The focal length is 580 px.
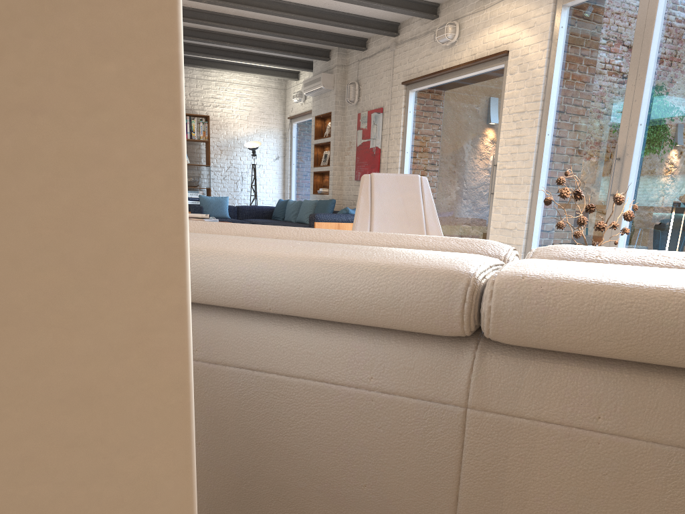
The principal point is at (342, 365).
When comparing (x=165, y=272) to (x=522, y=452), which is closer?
(x=165, y=272)

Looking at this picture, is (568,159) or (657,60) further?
(568,159)

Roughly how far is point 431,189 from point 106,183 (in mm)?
7376

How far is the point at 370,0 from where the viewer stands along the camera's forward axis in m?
6.43

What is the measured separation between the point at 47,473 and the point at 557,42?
6.11m

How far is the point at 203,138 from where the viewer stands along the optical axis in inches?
417

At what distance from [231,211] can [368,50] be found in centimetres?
366

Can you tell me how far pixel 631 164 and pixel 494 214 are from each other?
1.65 metres

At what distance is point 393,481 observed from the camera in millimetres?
833

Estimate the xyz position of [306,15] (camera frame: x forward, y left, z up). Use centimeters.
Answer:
(705, 44, 424)

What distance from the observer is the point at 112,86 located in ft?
1.24

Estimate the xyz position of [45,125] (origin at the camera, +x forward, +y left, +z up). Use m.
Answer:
(0.37, 0.19, 0.15)

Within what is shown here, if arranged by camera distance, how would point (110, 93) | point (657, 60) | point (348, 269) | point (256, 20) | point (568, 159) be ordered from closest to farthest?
point (110, 93) < point (348, 269) < point (657, 60) < point (568, 159) < point (256, 20)

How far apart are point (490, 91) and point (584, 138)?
1500 millimetres

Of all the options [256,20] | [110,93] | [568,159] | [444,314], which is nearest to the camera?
[110,93]

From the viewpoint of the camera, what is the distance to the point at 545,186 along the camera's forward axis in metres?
5.63

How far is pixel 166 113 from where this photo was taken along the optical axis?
1.29 feet

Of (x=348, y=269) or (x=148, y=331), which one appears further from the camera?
(x=348, y=269)

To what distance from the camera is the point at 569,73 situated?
17.3 ft

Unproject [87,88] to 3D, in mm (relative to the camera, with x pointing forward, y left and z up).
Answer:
(371, 162, 177)

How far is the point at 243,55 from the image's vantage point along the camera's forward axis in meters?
9.38

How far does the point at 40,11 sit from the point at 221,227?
0.83 metres

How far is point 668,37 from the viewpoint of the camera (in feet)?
14.4
